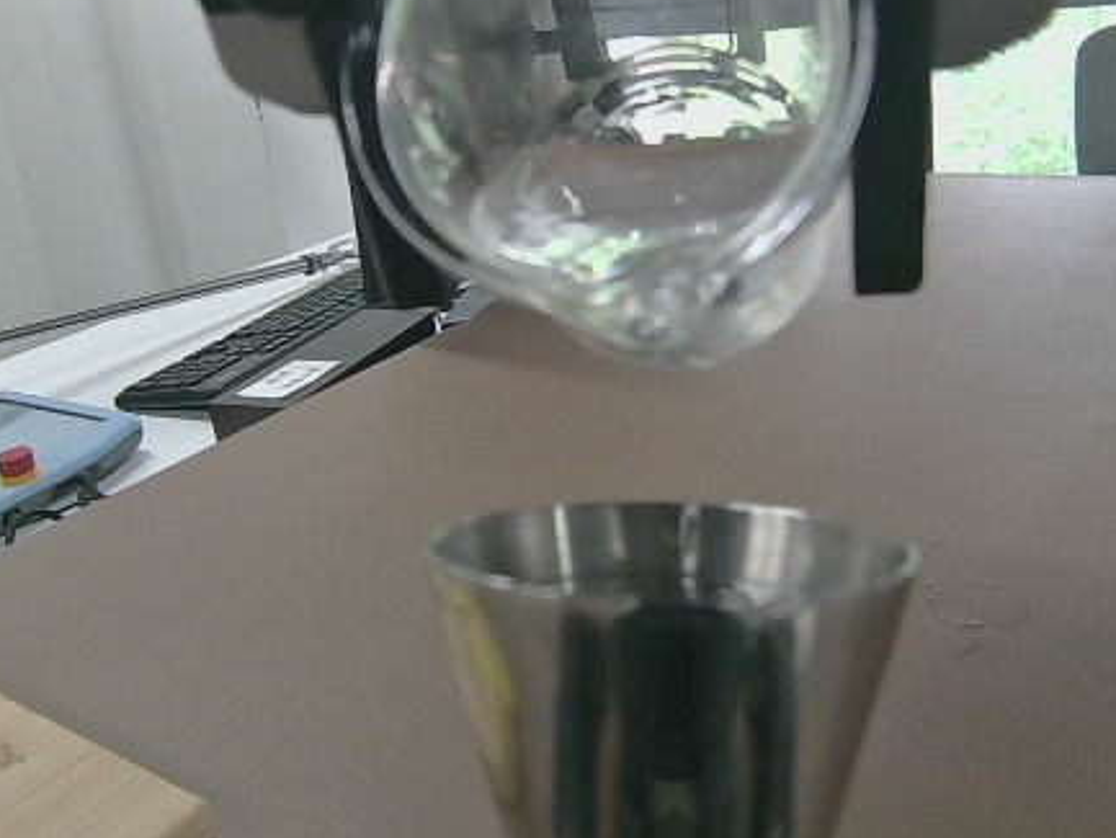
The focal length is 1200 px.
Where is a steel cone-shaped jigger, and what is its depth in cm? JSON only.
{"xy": [668, 663], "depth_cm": 9.6}
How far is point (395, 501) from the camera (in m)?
0.663
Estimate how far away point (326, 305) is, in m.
1.316
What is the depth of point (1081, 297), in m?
0.832
